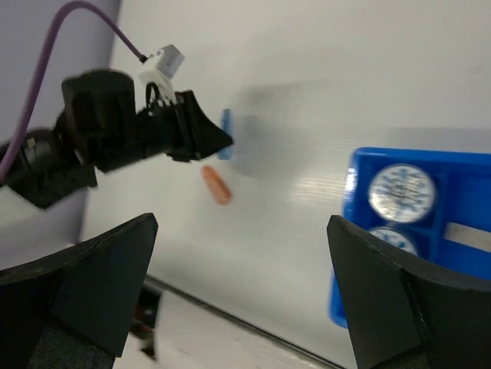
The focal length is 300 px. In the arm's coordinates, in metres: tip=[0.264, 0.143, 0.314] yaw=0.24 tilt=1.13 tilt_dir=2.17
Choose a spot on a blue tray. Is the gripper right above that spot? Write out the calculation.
Blue tray: pixel (461, 174)
Spot straight below the gripper: (379, 223)
Gap right in the image ≈ 0.085 m
Gap up in the image ≈ 0.053 m
Image right, in the arm's axes = (cos(yaw), sin(yaw)) = (cos(0.24), sin(0.24)) = (0.971, 0.238)
Image up, in the arm's axes = (-sin(yaw), cos(yaw)) = (-0.238, 0.971)
Move = gap right × image right + gap up × image up = 0.085 × (0.971, 0.238) + 0.053 × (-0.238, 0.971) = (0.070, 0.072) m
Goal = tip + move = (0.264, 0.143) + (0.070, 0.072) = (0.334, 0.215) m
Distance to move = √(0.070² + 0.072²) = 0.100 m
Lined up (within 0.02 m)? 0.100 ≥ 0.02, so no
